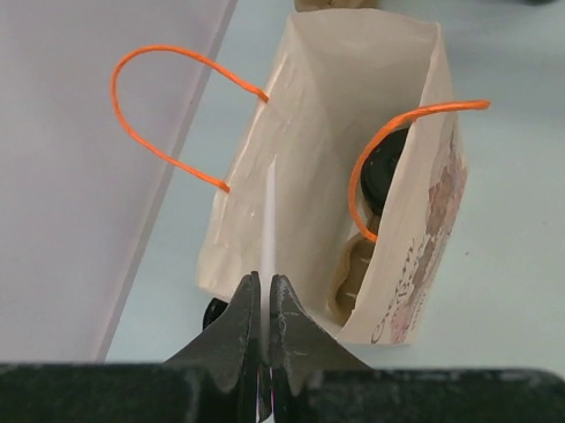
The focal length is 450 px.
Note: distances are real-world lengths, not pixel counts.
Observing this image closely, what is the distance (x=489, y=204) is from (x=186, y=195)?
42.5 centimetres

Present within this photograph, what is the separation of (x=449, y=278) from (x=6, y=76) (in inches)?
21.62

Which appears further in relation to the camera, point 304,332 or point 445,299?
point 445,299

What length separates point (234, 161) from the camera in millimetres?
336

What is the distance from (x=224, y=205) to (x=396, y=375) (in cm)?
30.1

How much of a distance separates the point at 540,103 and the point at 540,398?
0.553m

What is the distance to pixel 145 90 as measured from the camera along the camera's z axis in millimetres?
680

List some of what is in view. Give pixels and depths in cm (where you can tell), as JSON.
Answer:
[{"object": "thin white stick", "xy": [269, 229]}, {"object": "paper bag", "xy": [337, 125], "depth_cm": 44.4}]

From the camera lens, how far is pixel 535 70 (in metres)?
0.512

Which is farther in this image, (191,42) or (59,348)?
(191,42)

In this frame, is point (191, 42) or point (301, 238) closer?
point (301, 238)

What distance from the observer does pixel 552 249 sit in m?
0.457

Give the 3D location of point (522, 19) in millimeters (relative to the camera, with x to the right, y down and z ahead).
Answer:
(277, -222, 534)

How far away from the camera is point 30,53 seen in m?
0.529

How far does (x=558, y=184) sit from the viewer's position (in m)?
0.471

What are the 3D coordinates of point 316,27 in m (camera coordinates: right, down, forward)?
(0.025, -0.137, 0.342)

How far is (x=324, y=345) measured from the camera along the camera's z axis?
3.40 inches

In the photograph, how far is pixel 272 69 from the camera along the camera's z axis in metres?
0.348
